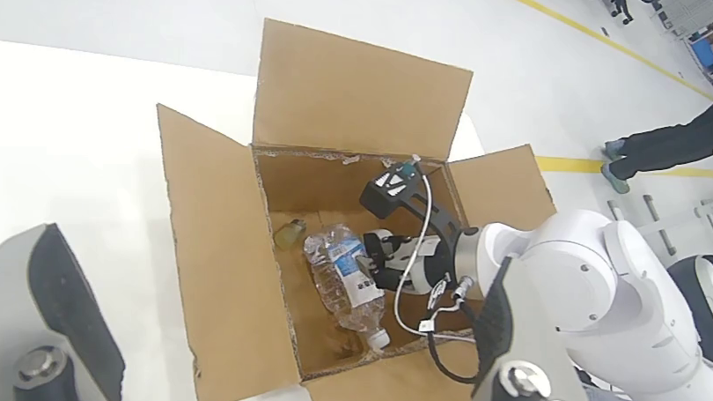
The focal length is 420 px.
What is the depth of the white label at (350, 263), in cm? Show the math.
Physical size ≈ 8.4 cm
Opposite edges: (341, 243), (368, 300)
Size in the image = sqrt((368 - 341)^2 + (300 - 243)^2) = 63 px
Distance = focal length * physical size / size in the image = 420 * 8.4 / 63 = 56.0 cm
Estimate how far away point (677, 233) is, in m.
3.397
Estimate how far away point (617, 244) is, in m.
0.323
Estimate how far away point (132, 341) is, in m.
0.455
